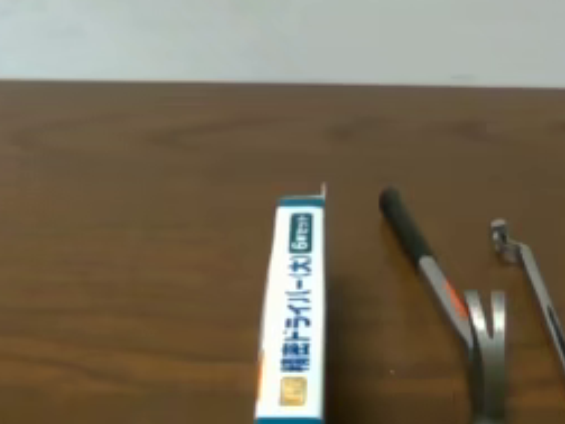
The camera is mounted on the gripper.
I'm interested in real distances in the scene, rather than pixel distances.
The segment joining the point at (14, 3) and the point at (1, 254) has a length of 263 mm.
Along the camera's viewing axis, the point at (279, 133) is 534 mm out.
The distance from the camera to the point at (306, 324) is 249 mm.
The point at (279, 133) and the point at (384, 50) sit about 123 mm from each other.
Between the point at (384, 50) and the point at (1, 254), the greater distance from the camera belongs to the point at (384, 50).
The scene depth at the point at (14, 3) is 585 mm.
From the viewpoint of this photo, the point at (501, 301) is 370 mm away.
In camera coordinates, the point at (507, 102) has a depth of 575 mm.
